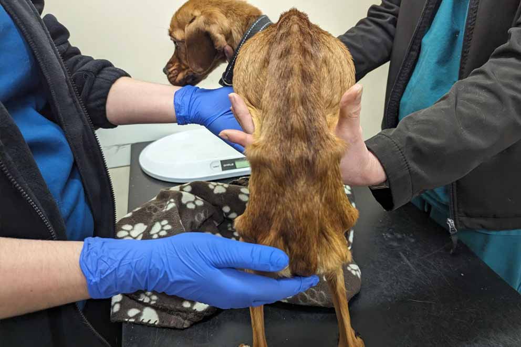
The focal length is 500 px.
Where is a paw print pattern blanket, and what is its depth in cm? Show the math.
Pixel: (199, 218)
Opposite edges: (117, 237), (350, 243)
Apparent span = sqrt((350 - 117)**2 + (243 - 237)**2) = 233 px
Actual span ~ 29.9 cm
Depth = focal length * actual span / apparent span = 500 * 29.9 / 233 = 64.2 cm
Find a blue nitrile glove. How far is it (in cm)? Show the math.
Pixel: (189, 270)
Opposite edges: (80, 262), (317, 279)
Apparent span = sqrt((317 - 80)**2 + (279 - 262)**2) = 238 px
Actual span ~ 23.9 cm
Depth = focal length * actual span / apparent span = 500 * 23.9 / 238 = 50.2 cm
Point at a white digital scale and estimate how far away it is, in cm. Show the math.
Pixel: (193, 158)
Opposite edges: (139, 157), (247, 161)
Apparent span = sqrt((247 - 139)**2 + (161 - 157)**2) = 108 px
Actual span ~ 18.9 cm
Depth = focal length * actual span / apparent span = 500 * 18.9 / 108 = 87.5 cm
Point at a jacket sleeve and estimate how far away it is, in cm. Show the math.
Pixel: (86, 73)
Opposite edges: (50, 14), (114, 126)
Apparent span = sqrt((114 - 50)**2 + (126 - 14)**2) = 129 px
Actual span ~ 16.8 cm
Depth = focal length * actual span / apparent span = 500 * 16.8 / 129 = 65.1 cm
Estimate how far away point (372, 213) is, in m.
0.72
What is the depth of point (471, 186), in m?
0.61
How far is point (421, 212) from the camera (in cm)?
72.0
